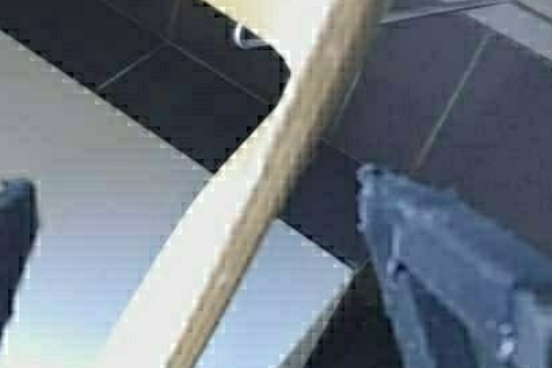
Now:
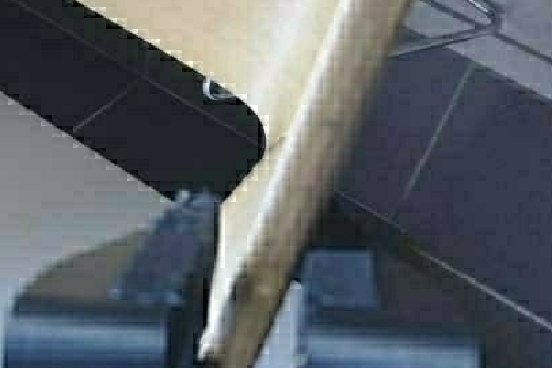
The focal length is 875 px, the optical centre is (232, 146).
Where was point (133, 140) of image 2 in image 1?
[156, 100]
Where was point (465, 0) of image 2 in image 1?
out of view
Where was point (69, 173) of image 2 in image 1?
[94, 128]
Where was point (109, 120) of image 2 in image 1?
[133, 80]
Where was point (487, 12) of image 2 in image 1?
out of view
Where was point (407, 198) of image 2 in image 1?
[422, 164]
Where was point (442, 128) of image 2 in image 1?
[459, 94]
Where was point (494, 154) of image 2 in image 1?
[508, 121]
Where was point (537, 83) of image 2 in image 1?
out of view
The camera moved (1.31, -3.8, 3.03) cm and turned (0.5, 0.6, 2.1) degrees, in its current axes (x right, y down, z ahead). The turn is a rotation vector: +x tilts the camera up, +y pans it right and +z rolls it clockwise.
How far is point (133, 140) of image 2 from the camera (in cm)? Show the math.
In image 1: (156, 100)
Lens distortion: small
Corrected for the turn = (156, 100) rotated by (-0.5, -0.6, -2.1) degrees = (145, 111)
Shift in y = 111 - 140 = -29 px
Pixels from centre = 111 - 146 = -35 px
Depth = (focal length * move down - pixels from centre * move ahead) / shift = (875 * (-3.8) - (-35) * 3.03) / (-29) = (-3325 - (-106.05)) / (-29) = -3218.95 / (-29) = 111.0 cm
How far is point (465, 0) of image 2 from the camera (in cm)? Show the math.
In image 1: out of view, so can't triangulate
Depth by eye ~ 86.3 cm
